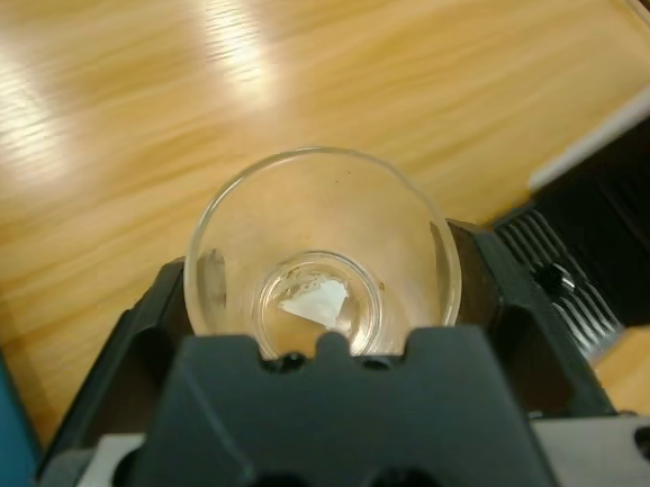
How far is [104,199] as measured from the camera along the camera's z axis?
0.563ft

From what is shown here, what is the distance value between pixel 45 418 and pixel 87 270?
6.6 centimetres

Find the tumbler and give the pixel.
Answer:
[318, 249]

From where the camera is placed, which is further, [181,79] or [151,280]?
[181,79]

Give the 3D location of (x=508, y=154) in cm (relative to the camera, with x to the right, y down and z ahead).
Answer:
(12.2, -5.8, 22.6)

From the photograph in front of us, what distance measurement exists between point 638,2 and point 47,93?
501 mm

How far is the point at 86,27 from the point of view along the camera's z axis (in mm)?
206

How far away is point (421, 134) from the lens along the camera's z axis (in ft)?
0.721

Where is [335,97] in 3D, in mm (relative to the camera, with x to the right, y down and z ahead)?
(7, -93, 219)

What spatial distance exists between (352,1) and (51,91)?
0.205m

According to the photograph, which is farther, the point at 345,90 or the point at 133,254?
the point at 345,90

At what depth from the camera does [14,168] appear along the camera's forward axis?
169mm

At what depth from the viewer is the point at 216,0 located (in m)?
0.230

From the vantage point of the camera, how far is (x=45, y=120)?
0.594 feet

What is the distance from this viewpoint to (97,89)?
19.3 cm

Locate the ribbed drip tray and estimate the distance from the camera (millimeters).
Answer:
[557, 272], 170 millimeters

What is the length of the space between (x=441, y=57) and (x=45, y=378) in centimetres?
30.0

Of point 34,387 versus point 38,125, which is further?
point 38,125

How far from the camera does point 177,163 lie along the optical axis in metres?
0.185
